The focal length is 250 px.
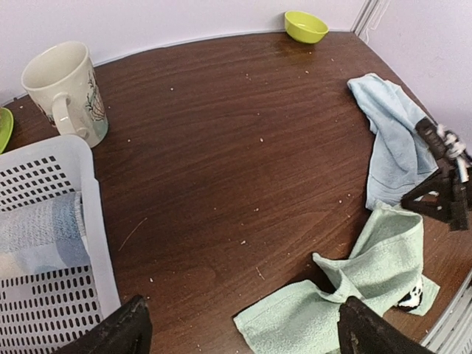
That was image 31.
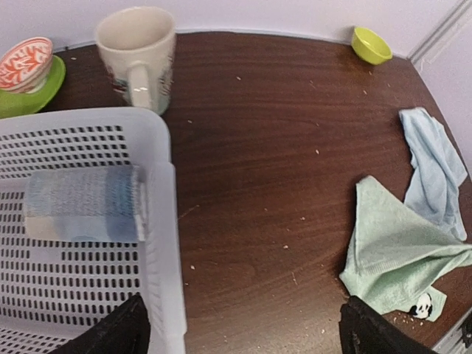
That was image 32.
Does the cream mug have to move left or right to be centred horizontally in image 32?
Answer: right
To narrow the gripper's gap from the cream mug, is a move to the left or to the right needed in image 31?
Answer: left
